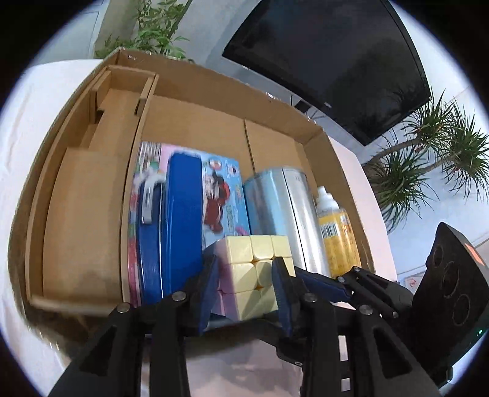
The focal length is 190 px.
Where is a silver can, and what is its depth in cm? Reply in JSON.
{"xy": [284, 208], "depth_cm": 20.0}
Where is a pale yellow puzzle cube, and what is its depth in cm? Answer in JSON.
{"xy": [258, 270], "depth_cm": 12.1}
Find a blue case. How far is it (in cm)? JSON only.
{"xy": [180, 226], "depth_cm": 12.2}
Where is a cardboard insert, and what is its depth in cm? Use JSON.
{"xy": [89, 195], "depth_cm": 12.1}
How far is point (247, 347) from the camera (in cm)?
19.3
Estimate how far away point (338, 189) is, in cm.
35.4
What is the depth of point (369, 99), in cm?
68.3
